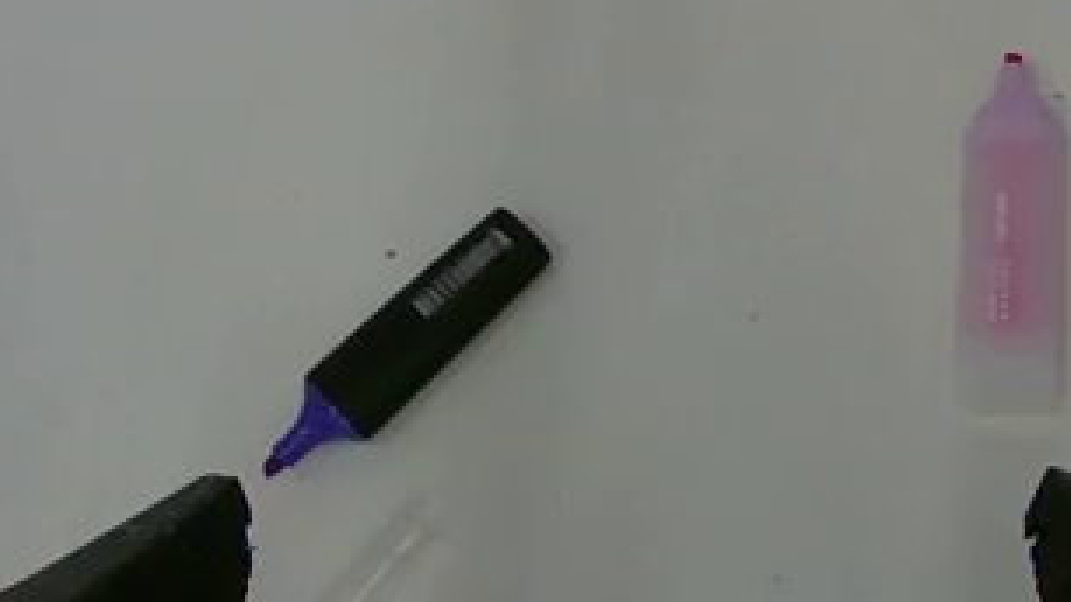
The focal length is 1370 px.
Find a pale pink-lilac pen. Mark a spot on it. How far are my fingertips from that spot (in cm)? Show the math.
Where the fingertips would meet: at (633, 517), depth ≈ 14.9 cm
Pale pink-lilac pen: at (1009, 232), depth ≈ 35.8 cm
Ahead = object depth − fingertip depth = 35.8 − 14.9 = 20.9 cm
Right of the fingertips ≈ 9.6 cm
Down from the fingertips ≈ -4.5 cm
Straight-line distance = √(ahead² + right² + down²) = √(20.9² + 9.6² + (-4.5)²) = 23.4 cm
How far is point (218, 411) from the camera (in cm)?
39.9
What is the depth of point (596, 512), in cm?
35.6
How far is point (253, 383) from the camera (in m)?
0.400
